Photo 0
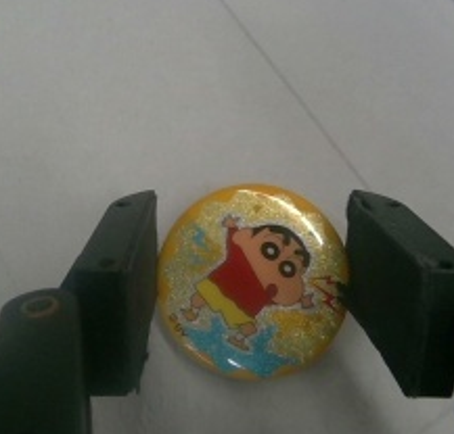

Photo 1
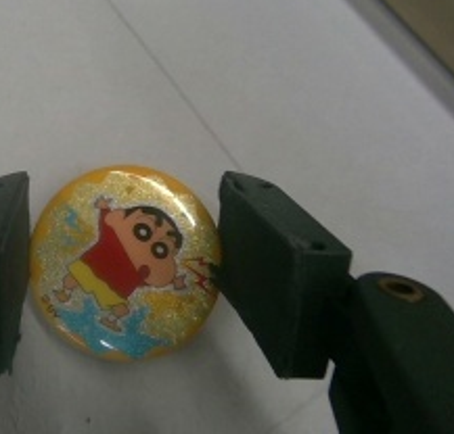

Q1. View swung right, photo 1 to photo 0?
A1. No.

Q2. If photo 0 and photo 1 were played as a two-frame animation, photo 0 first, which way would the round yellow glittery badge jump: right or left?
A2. Left.

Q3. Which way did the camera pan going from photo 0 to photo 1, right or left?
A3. Right.

